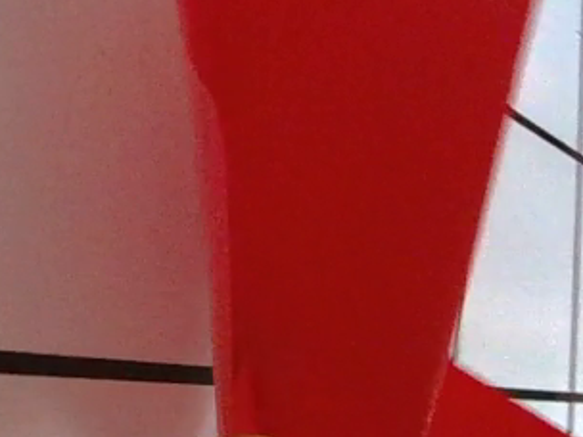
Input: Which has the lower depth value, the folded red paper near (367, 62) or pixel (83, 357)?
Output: The folded red paper near (367, 62)
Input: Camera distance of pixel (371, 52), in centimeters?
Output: 11.3 centimetres
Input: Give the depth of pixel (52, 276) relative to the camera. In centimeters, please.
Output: 13.4 centimetres
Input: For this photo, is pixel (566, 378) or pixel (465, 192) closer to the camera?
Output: Pixel (465, 192)
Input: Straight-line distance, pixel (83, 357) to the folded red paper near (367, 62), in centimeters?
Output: 7.5 centimetres
